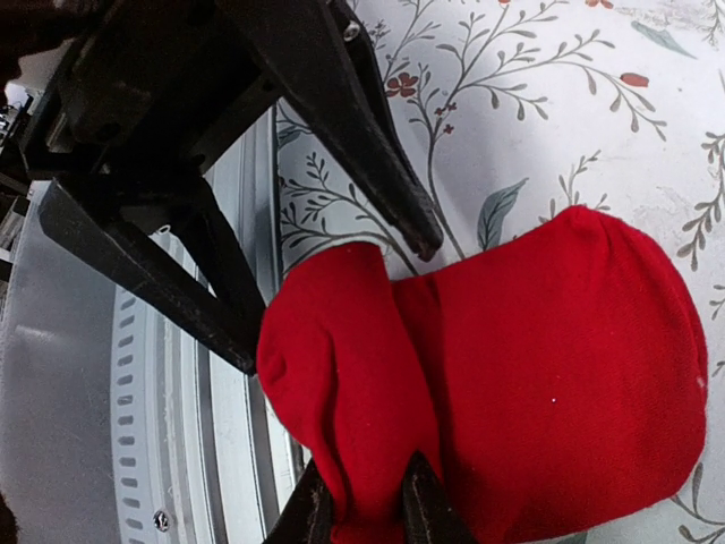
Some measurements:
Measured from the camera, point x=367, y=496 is 7.1 centimeters away.
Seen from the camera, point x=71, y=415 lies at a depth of 19.6 centimeters.
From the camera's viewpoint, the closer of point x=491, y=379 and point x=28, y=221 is point x=491, y=379.
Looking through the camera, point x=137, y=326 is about 18.3 centimeters away.
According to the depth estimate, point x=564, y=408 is 8.4 centimeters from the camera.
